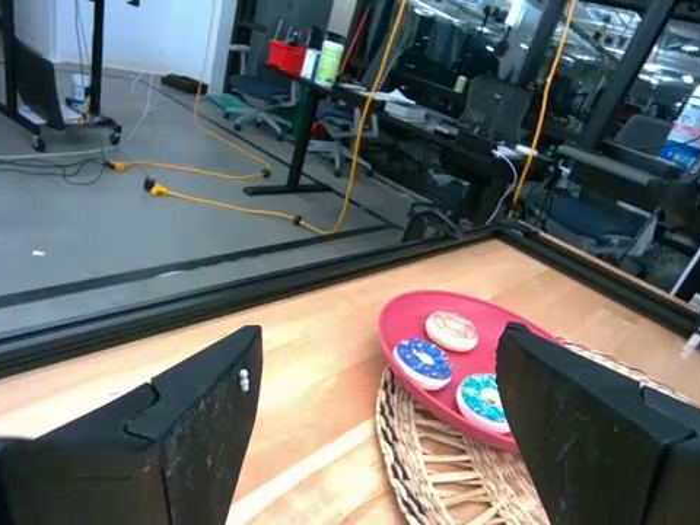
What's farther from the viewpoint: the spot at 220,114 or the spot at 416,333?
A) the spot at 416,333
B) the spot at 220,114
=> B
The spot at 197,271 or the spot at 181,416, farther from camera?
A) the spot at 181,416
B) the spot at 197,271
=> B
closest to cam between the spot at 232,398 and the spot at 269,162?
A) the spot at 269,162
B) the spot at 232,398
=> B
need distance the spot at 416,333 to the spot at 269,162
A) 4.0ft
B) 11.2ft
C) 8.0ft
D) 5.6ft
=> B
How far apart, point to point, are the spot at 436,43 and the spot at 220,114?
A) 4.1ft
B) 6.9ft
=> B
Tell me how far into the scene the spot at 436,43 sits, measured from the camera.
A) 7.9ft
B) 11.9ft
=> B
